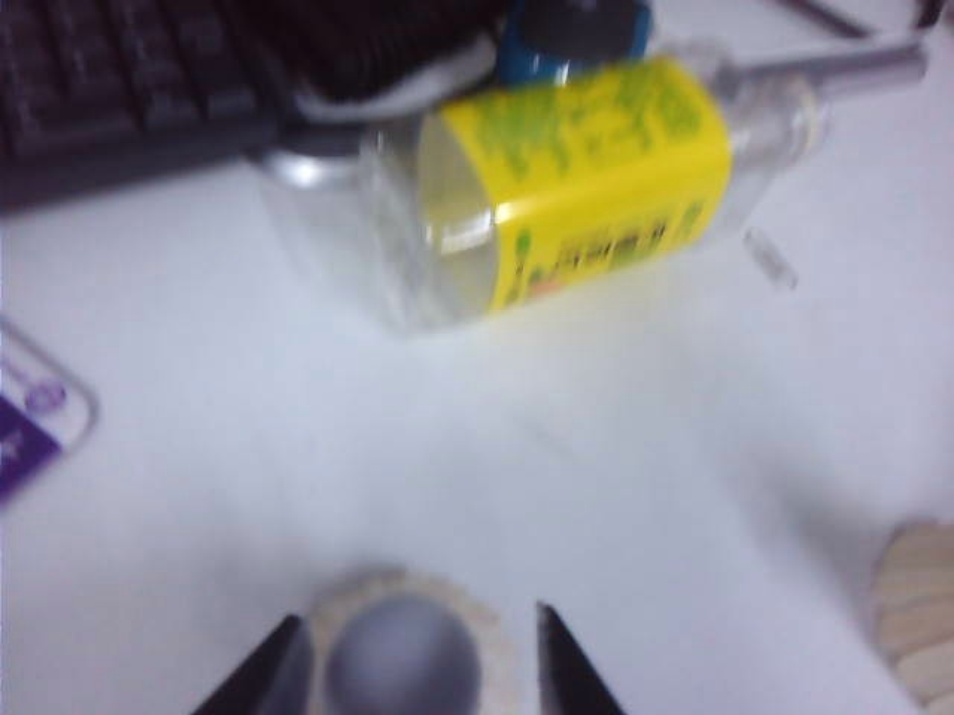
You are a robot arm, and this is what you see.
Dragging the keyboard near <121, 90> to the left in the image: away from the centre or toward the centre?
Away from the centre
Scanning the gripper left-to-right across the camera view, does it line up with the yellow label near <604, 170> after or before crossing where it is now?
After
Would the test x < width / 2 evaluate to true for the keyboard near <121, 90>?
Yes
